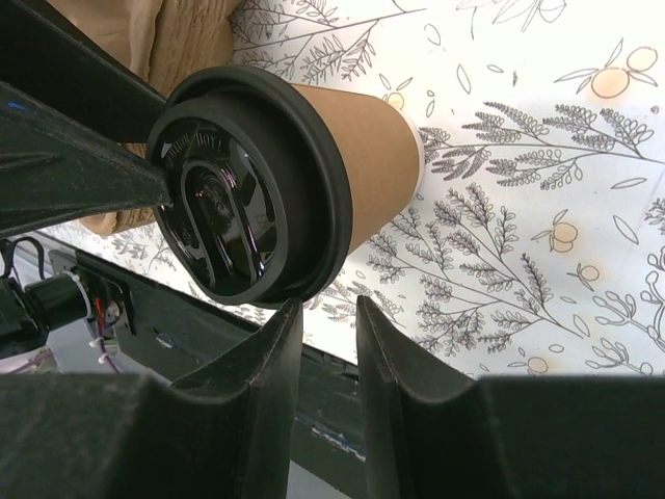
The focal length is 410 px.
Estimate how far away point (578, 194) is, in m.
0.17
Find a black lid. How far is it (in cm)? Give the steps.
Pixel: (257, 220)
Endpoints: (233, 66), (267, 306)
Apparent size = √((267 − 233)² + (306 − 66)²) = 242 px
True size ≈ 8.0 cm
Distance from the camera = focal length × true size ÷ apparent size = 410 × 8.0 ÷ 242 = 13.6 cm
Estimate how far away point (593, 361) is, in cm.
18.6
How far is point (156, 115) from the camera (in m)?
0.17
